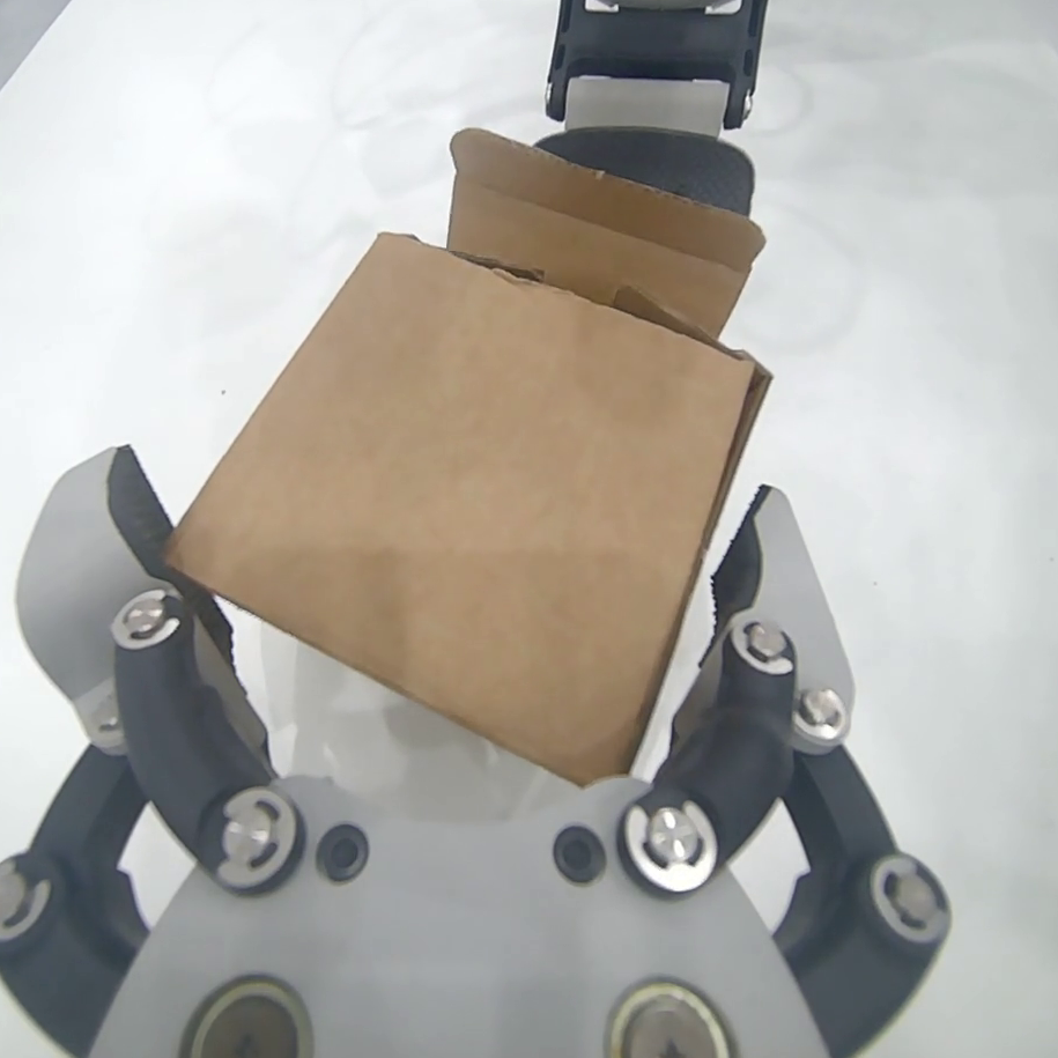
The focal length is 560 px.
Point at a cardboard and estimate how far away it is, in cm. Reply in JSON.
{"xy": [479, 486], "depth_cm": 10.1}
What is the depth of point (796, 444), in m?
0.186
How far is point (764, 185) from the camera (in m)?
0.235
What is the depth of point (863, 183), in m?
0.235
